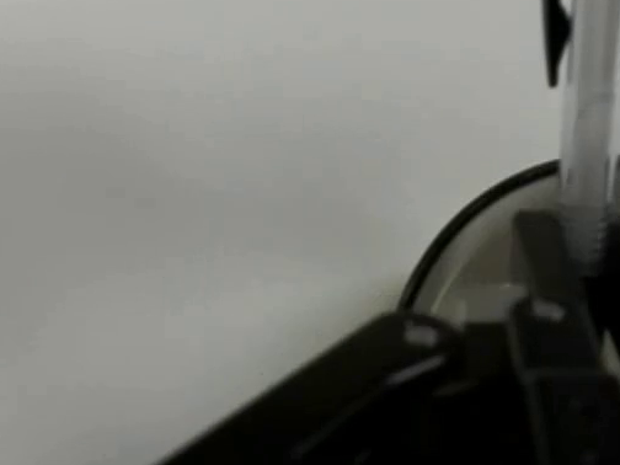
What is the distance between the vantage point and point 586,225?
0.158 m

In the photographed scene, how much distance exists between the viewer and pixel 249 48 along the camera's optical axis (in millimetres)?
268

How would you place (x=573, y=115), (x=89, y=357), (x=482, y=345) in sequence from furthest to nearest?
(x=89, y=357) → (x=573, y=115) → (x=482, y=345)

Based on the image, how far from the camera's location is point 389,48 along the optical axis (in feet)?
0.883

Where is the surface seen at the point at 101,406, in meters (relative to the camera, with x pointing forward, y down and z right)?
(0.250, 0.045, -0.054)

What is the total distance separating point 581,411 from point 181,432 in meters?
0.168

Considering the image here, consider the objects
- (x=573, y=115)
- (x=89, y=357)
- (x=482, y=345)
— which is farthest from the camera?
(x=89, y=357)

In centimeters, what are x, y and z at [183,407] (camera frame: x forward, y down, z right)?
(25.0, 4.6, -3.3)

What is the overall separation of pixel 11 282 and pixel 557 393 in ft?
0.622

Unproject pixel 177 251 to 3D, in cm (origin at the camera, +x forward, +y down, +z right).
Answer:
(25.8, 0.5, -3.6)

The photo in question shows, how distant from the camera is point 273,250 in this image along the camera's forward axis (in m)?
0.258

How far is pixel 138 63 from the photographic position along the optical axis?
0.267m

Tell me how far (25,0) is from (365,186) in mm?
112

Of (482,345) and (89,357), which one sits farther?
(89,357)

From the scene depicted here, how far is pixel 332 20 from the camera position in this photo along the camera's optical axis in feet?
0.887

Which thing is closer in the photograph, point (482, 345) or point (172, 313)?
point (482, 345)

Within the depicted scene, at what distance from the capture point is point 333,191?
0.262 meters

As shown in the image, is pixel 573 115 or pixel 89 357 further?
pixel 89 357

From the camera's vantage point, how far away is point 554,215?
160 millimetres

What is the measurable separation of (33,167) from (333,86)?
0.285 ft

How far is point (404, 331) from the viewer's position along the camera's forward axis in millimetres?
121

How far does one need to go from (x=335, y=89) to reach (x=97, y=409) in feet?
0.360
